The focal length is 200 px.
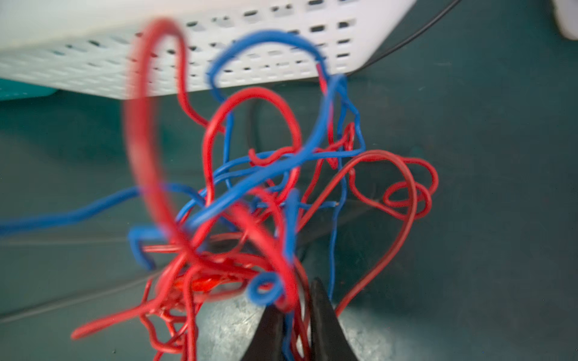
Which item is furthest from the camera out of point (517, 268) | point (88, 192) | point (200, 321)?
point (88, 192)

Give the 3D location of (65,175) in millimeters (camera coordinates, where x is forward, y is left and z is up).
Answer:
(175, 202, -1)

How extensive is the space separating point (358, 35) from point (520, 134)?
4.26 inches

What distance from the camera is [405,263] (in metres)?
0.12

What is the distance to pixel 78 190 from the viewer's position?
6.69 inches

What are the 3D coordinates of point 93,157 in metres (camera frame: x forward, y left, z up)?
(0.171, 0.174, 0.013)

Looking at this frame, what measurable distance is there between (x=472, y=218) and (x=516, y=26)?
111 mm

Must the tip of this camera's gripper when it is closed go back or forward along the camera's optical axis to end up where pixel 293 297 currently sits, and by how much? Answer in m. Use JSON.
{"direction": "back", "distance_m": 0.020}

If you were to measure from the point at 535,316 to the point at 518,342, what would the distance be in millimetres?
15

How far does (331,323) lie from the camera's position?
67 mm

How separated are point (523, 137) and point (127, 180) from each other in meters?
0.27

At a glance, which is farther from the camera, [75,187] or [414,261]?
[75,187]

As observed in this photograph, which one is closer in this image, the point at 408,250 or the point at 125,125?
the point at 408,250

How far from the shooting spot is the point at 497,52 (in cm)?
12.1

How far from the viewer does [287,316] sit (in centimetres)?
7.2

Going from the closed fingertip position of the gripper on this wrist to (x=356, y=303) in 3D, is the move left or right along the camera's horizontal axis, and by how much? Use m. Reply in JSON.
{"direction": "right", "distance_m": 0.035}

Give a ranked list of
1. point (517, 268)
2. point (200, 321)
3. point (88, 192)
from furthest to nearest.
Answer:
point (88, 192)
point (200, 321)
point (517, 268)

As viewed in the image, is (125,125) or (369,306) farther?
(125,125)

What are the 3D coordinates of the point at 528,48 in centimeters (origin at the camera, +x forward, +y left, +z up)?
(11.8, -13.4, 6.9)

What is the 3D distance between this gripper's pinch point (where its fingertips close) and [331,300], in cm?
4.1

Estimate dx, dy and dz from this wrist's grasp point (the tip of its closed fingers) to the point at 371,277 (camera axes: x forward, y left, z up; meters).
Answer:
(0.026, -0.044, -0.007)

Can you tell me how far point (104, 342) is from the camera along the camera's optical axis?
14.9 centimetres

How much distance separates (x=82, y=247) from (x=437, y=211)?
26.0 cm

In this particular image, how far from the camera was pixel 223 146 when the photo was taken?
5.86 inches

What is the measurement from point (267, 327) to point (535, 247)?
14.1 centimetres

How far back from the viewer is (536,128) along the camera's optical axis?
0.11 meters

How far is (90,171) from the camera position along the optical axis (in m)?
0.17
